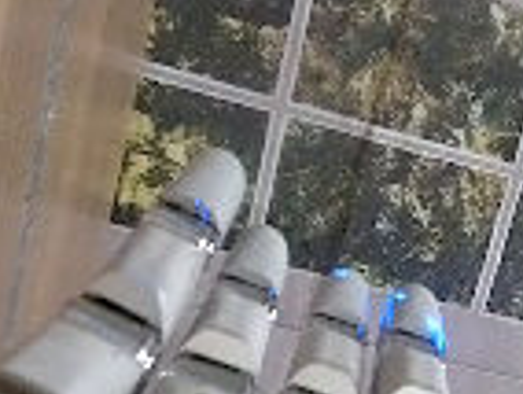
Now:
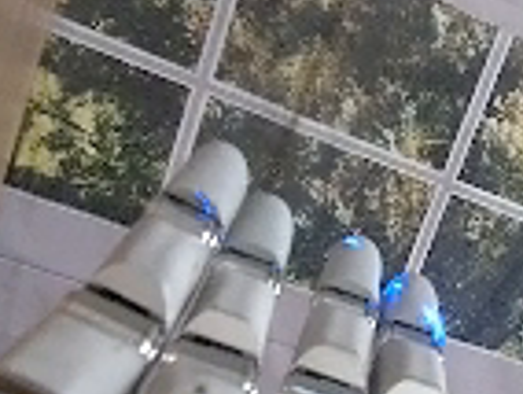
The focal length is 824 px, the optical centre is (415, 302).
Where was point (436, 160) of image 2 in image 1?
[506, 152]
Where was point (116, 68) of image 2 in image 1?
[202, 102]
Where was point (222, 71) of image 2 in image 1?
[299, 93]
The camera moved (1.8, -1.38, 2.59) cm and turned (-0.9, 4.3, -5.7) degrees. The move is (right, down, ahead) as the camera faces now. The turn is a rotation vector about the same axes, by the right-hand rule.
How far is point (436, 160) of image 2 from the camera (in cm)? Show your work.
Match in image 1: (506, 152)
Lens distortion: small, but non-square pixels can throw off triangulation
Depth ≈ 63.5 cm
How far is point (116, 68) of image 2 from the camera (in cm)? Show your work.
Match in image 1: (202, 102)
Lens distortion: small, but non-square pixels can throw off triangulation
Depth ≈ 57.0 cm
